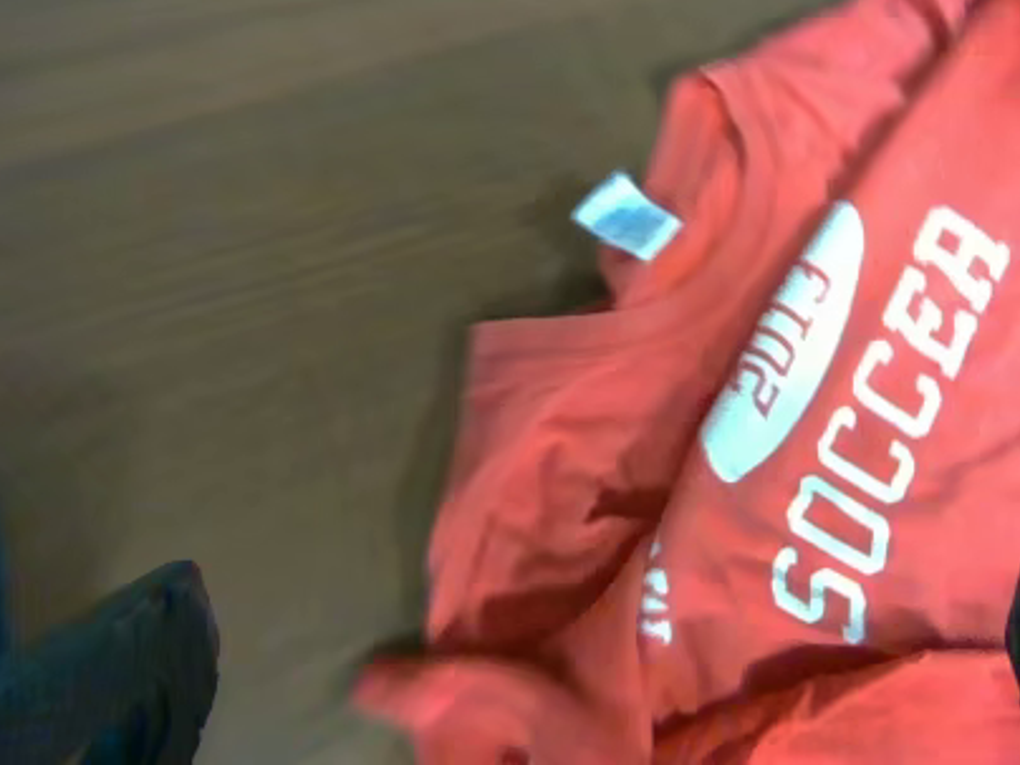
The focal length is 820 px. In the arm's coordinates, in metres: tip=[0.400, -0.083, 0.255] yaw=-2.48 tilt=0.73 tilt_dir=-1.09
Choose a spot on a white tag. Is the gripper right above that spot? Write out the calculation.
White tag: at (619, 213)
Where the gripper would land: (512, 551)
Gap right in the image ≈ 0.041 m
Gap up in the image ≈ 0.149 m
Image right, in the arm's axes = (cos(yaw), sin(yaw)) = (cos(-2.48), sin(-2.48)) = (-0.789, -0.614)
Image up, in the arm's axes = (-sin(yaw), cos(yaw)) = (0.614, -0.789)
Move = gap right × image right + gap up × image up = 0.041 × (-0.789, -0.614) + 0.149 × (0.614, -0.789) = (0.059, -0.143) m
Goal = tip + move = (0.400, -0.083) + (0.059, -0.143) = (0.459, -0.226) m
Distance to move = √(0.059² + (-0.143)²) = 0.155 m
Lined up (within 0.02 m)? 0.155 ≥ 0.02, so no
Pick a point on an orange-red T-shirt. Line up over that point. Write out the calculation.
Orange-red T-shirt: at (1016, 324)
Where the gripper would land: (512, 551)
Gap right in the image ≈ 0.252 m
Gap up in the image ≈ 0.113 m
Image right, in the arm's axes = (cos(yaw), sin(yaw)) = (cos(-2.48), sin(-2.48)) = (-0.789, -0.614)
Image up, in the arm's axes = (-sin(yaw), cos(yaw)) = (0.614, -0.789)
Move = gap right × image right + gap up × image up = 0.252 × (-0.789, -0.614) + 0.113 × (0.614, -0.789) = (-0.129, -0.244) m
Goal = tip + move = (0.400, -0.083) + (-0.129, -0.244) = (0.271, -0.327) m
Distance to move = √((-0.129)² + (-0.244)²) = 0.276 m
Lined up already (within 0.02 m)? 0.276 ≥ 0.02, so no
